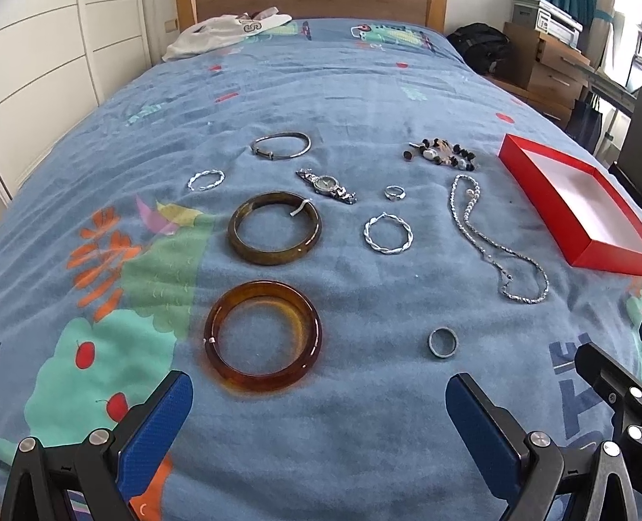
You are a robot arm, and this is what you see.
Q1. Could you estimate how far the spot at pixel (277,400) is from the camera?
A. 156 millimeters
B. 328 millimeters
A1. A

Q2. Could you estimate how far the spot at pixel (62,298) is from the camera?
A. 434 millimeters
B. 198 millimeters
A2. B

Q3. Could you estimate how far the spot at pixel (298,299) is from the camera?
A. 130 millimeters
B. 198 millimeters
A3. B

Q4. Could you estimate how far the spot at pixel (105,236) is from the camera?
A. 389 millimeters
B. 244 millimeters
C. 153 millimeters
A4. B

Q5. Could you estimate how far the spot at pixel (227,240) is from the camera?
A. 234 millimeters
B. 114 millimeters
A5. A

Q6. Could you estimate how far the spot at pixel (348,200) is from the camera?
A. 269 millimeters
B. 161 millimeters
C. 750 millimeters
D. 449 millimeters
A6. A

